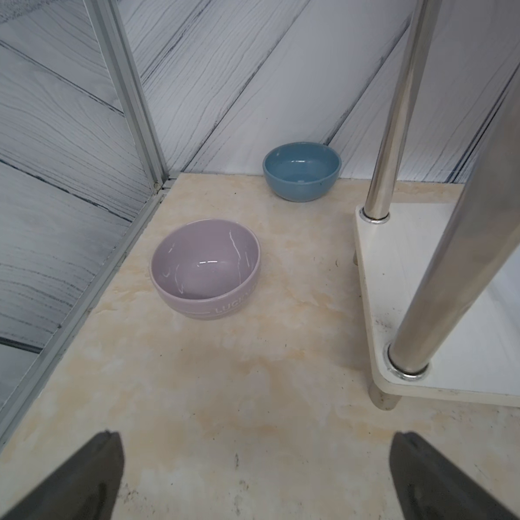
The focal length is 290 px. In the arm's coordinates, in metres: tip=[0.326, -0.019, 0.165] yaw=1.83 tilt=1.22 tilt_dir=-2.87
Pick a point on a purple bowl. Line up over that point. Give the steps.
Purple bowl: pixel (206, 269)
Spot straight below the gripper: (260, 509)
Gap right in the image ≈ -0.054 m
Gap up in the image ≈ 0.207 m
Image right, in the arm's axes = (cos(yaw), sin(yaw)) = (cos(1.83), sin(1.83)) = (-0.256, 0.967)
Image up, in the arm's axes = (-sin(yaw), cos(yaw)) = (-0.967, -0.256)
Move = gap right × image right + gap up × image up = -0.054 × (-0.256, 0.967) + 0.207 × (-0.967, -0.256) = (-0.186, -0.105) m
Goal = tip + move = (0.326, -0.019) + (-0.186, -0.105) = (0.140, -0.124) m
Length of the move = √((-0.186)² + (-0.105)²) = 0.214 m
Already lined up (within 0.02 m)? 0.214 ≥ 0.02, so no
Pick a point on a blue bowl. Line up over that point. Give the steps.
Blue bowl: pixel (300, 170)
Spot straight below the gripper: (260, 509)
Gap right in the image ≈ 0.081 m
Gap up in the image ≈ 0.412 m
Image right, in the arm's axes = (cos(yaw), sin(yaw)) = (cos(1.83), sin(1.83)) = (-0.256, 0.967)
Image up, in the arm's axes = (-sin(yaw), cos(yaw)) = (-0.967, -0.256)
Move = gap right × image right + gap up × image up = 0.081 × (-0.256, 0.967) + 0.412 × (-0.967, -0.256) = (-0.419, -0.027) m
Goal = tip + move = (0.326, -0.019) + (-0.419, -0.027) = (-0.093, -0.046) m
Length of the move = √((-0.419)² + (-0.027)²) = 0.420 m
Already lined up (within 0.02 m)? 0.420 ≥ 0.02, so no
